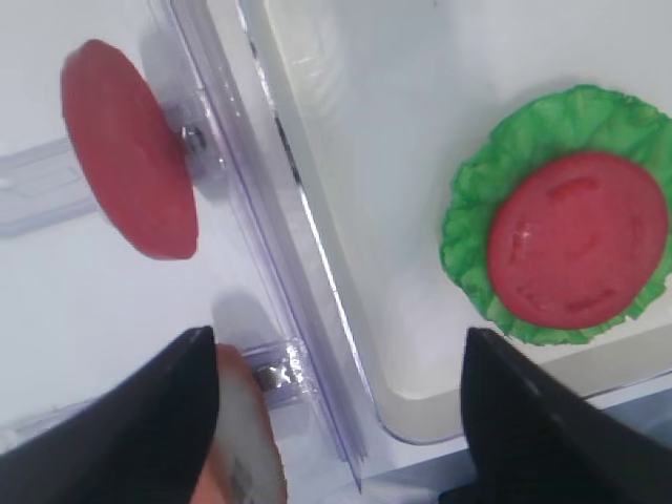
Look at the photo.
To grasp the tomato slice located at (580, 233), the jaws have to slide right.
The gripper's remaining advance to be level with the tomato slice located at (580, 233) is 11 centimetres.
